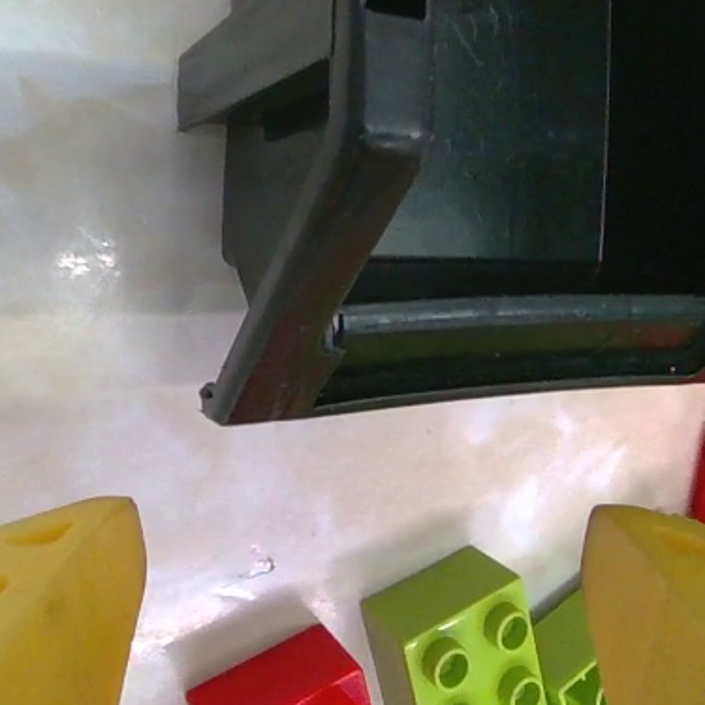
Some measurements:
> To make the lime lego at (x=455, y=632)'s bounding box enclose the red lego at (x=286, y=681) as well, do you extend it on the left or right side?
Left
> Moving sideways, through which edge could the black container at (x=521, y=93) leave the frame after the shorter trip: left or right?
Right
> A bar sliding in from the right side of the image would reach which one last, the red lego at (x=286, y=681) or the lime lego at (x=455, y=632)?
The red lego
